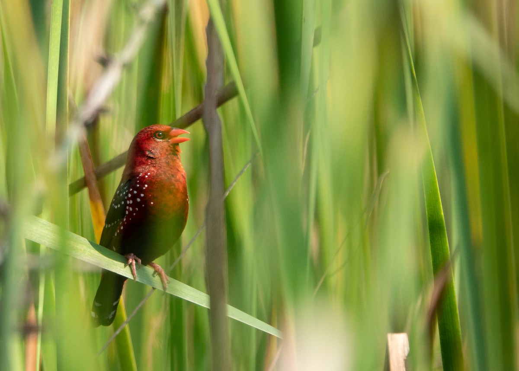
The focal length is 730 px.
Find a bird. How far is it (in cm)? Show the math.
Pixel: (144, 212)
Edge pixels: (107, 324), (171, 127)
Span in pixels = sqrt((171 - 107)**2 + (324 - 127)**2) = 207 px
Physical span ~ 10.6 cm
Distance from the camera = focal length * physical span / span in pixels = 730 * 10.6 / 207 = 37.4 cm
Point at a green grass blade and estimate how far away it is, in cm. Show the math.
Pixel: (118, 266)
Edge pixels: (27, 225), (280, 333)
Span in pixels = sqrt((280 - 27)**2 + (333 - 225)**2) = 275 px
Physical span ~ 10.6 cm
Distance from the camera = focal length * physical span / span in pixels = 730 * 10.6 / 275 = 28.1 cm
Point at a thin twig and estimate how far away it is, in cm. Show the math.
Pixel: (177, 123)
Edge pixels: (68, 191), (235, 88)
Span in pixels = sqrt((235 - 68)**2 + (191 - 88)**2) = 196 px
Physical span ~ 9.1 cm
Distance from the camera = focal length * physical span / span in pixels = 730 * 9.1 / 196 = 33.9 cm
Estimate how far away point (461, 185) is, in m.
0.278
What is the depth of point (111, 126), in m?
0.387
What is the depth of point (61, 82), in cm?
26.4
